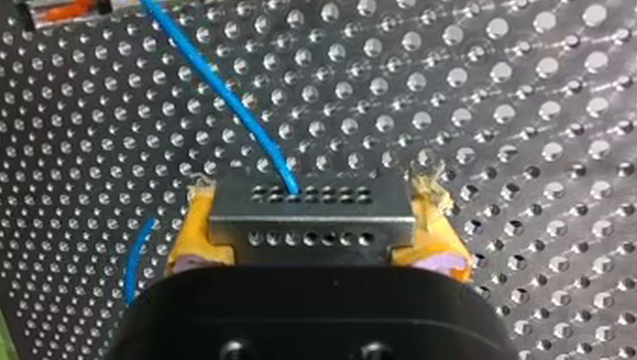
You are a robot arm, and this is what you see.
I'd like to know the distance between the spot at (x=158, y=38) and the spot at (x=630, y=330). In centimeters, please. It's about 30.5cm.
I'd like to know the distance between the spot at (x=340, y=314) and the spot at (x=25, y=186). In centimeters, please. It's about 42.7cm.
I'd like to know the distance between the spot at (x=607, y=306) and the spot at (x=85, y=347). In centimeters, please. It's about 41.4cm.
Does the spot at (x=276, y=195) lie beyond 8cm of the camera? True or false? true
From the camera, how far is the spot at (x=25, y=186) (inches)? Depth: 17.3in.
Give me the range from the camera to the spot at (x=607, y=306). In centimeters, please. That's 29.0cm.
